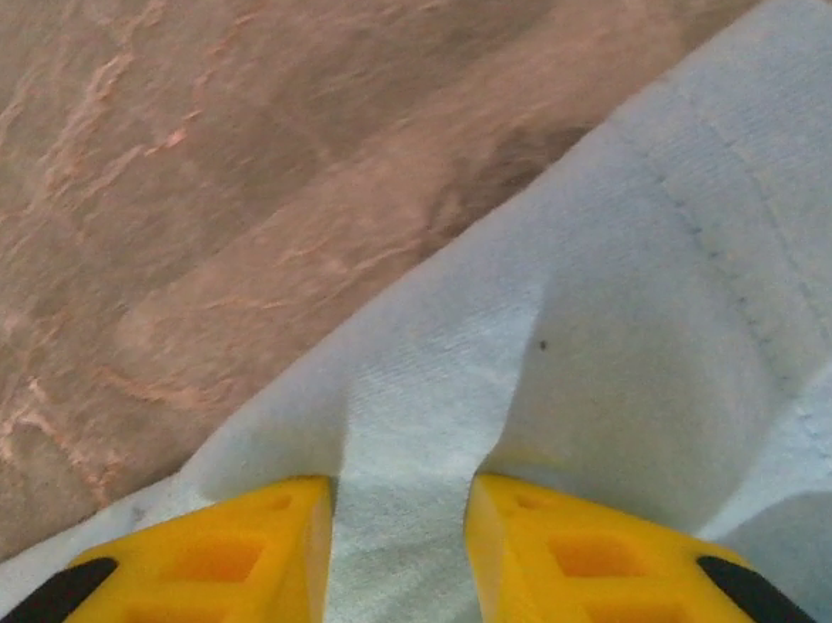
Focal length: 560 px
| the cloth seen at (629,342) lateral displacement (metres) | 0.032 right |
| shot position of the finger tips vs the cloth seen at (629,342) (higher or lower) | lower |
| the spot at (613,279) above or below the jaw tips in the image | above |
